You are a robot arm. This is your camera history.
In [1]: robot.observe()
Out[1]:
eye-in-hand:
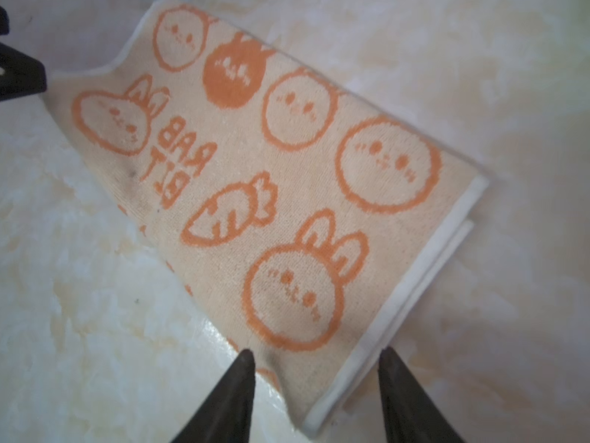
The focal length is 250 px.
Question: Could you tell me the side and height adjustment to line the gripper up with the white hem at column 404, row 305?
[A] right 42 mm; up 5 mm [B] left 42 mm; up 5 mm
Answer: A

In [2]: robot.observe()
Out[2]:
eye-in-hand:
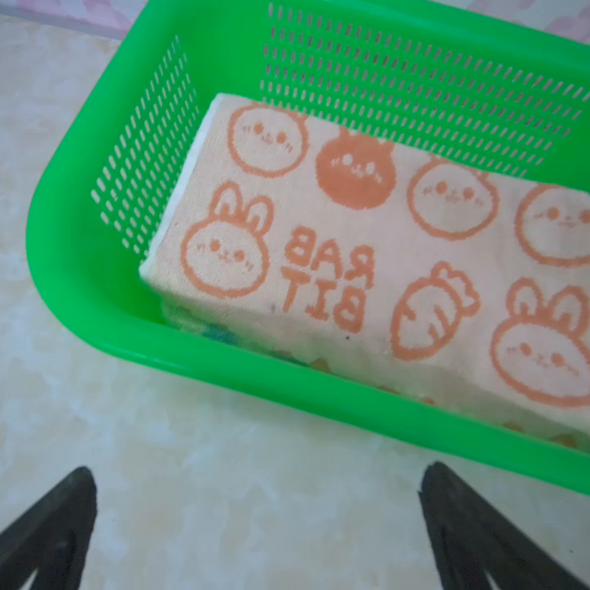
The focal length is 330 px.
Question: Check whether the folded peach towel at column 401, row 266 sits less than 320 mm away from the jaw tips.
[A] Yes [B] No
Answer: A

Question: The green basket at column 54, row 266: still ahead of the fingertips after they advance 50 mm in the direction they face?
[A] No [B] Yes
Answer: B

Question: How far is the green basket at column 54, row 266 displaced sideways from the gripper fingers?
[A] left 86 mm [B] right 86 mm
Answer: A

